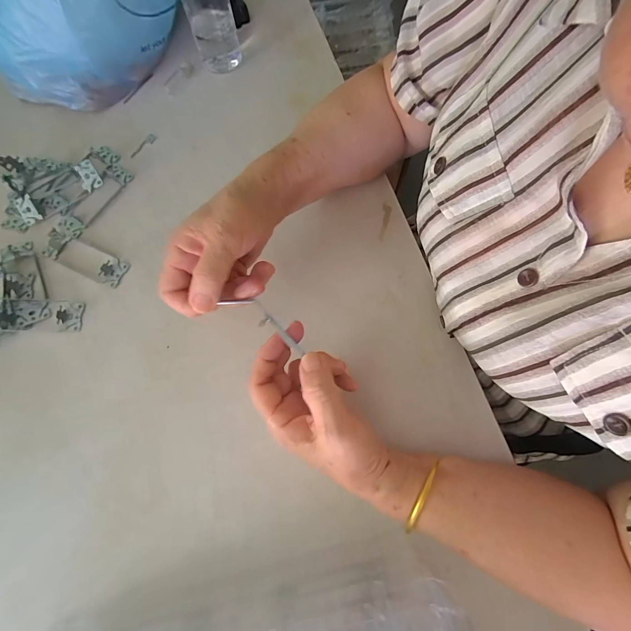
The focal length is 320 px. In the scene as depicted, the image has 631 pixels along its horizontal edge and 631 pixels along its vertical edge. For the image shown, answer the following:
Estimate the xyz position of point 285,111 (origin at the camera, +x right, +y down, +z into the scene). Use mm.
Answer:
(-42, -286, 443)

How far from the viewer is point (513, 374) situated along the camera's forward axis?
23.1cm

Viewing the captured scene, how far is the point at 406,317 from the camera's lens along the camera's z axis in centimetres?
34.2

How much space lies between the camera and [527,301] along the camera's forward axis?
218 mm

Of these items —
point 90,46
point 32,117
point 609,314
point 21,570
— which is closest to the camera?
point 609,314

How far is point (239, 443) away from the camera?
32.2 cm

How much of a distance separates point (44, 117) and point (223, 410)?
46.8cm

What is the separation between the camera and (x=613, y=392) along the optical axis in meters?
0.184

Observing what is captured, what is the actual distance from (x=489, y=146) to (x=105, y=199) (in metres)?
0.417

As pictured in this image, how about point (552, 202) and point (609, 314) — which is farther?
point (552, 202)

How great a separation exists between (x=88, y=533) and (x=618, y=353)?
441 mm

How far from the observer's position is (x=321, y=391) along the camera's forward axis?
0.230 meters

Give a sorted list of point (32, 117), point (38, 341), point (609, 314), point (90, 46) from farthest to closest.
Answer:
point (32, 117)
point (90, 46)
point (38, 341)
point (609, 314)

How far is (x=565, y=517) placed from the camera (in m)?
0.250

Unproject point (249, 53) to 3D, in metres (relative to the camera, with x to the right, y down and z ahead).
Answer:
(-0.095, -0.379, 0.457)

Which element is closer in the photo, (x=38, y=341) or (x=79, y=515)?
(x=79, y=515)

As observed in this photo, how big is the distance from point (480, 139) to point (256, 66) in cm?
38.4

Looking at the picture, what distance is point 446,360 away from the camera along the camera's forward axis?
0.329 metres

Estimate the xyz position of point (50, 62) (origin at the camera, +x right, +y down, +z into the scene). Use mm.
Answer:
(-318, -303, 379)

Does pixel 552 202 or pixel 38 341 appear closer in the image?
pixel 552 202

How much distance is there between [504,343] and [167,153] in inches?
17.64

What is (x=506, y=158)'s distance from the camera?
21.2 cm

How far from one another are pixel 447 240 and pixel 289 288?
16.7cm
